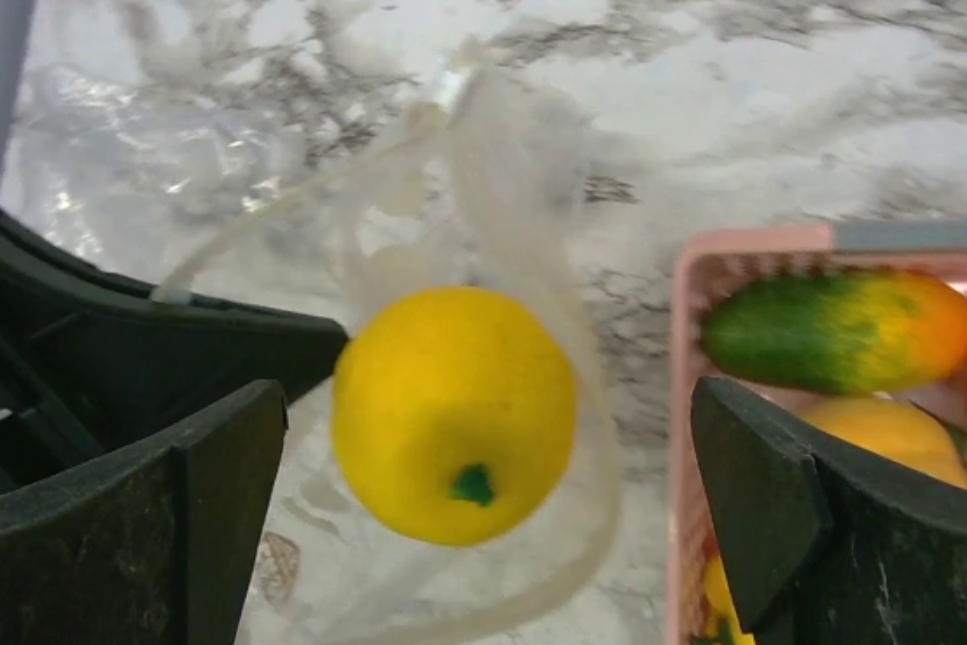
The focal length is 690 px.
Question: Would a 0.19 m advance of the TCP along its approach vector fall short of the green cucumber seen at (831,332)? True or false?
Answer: False

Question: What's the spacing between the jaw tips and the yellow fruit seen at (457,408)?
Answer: Approx. 0.044 m

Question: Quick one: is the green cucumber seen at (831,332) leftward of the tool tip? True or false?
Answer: False

